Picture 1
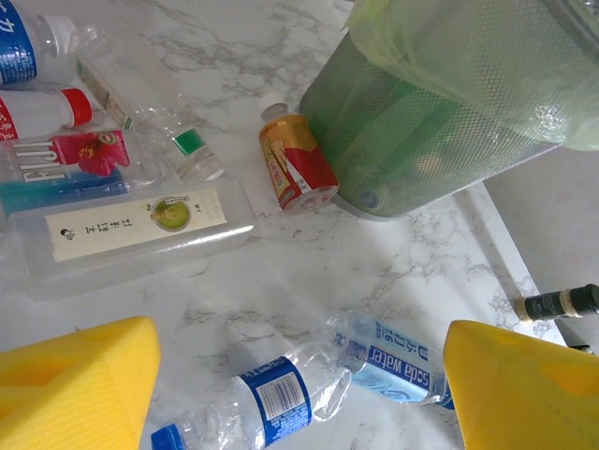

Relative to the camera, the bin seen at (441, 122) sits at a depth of 31.3 cm.
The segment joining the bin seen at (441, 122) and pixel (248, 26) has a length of 32.0 cm.
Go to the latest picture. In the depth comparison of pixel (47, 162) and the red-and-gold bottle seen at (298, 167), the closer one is pixel (47, 162).
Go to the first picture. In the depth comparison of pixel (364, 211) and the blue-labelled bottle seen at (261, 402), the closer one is the blue-labelled bottle seen at (261, 402).
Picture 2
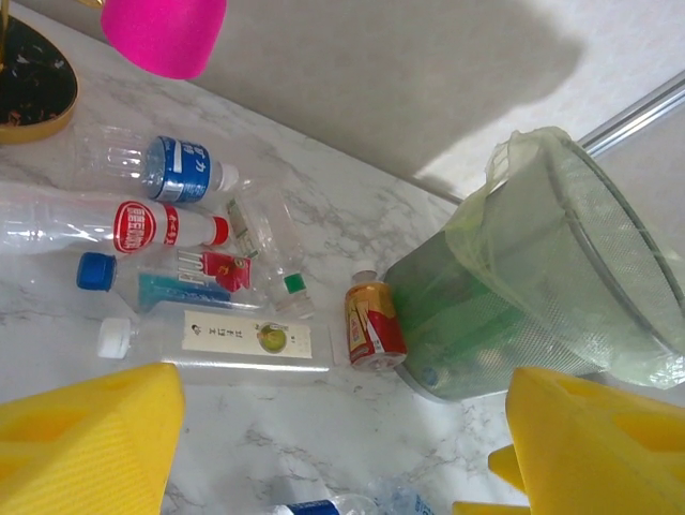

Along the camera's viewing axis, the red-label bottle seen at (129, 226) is 35.3 cm out.
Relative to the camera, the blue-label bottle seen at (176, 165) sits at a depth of 40.4 cm.
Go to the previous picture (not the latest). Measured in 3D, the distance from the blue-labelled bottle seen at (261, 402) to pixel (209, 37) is 41.4 cm.
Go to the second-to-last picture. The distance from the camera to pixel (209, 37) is 45.2 cm.
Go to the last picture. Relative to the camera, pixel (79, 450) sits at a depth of 6.1 cm.
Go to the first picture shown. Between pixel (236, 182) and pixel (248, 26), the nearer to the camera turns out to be pixel (236, 182).
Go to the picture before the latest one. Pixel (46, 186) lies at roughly 25.3 cm from the camera.
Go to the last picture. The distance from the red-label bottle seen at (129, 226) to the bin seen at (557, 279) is 37.6 cm.
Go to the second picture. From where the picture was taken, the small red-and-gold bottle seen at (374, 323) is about 48.0 cm away.
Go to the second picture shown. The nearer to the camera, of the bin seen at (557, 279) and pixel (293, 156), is the bin seen at (557, 279).
